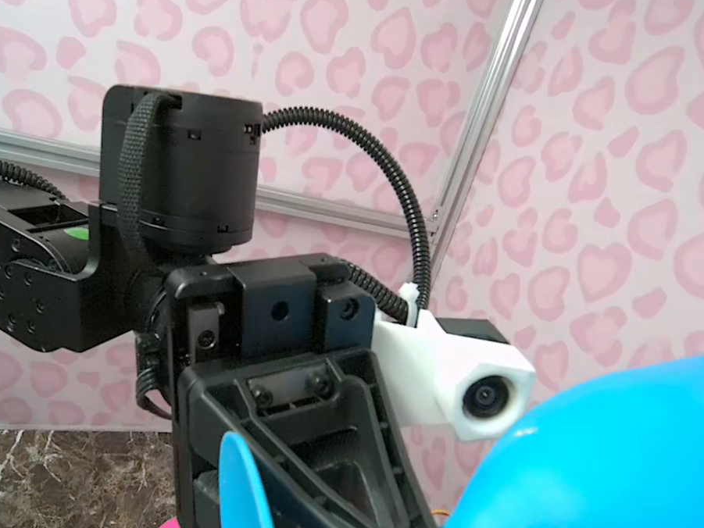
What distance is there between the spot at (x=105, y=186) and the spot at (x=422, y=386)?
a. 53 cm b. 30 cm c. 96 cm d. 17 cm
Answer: d
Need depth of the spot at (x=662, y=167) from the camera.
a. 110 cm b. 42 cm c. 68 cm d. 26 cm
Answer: c
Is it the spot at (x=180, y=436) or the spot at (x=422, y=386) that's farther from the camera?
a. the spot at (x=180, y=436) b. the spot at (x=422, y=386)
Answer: b
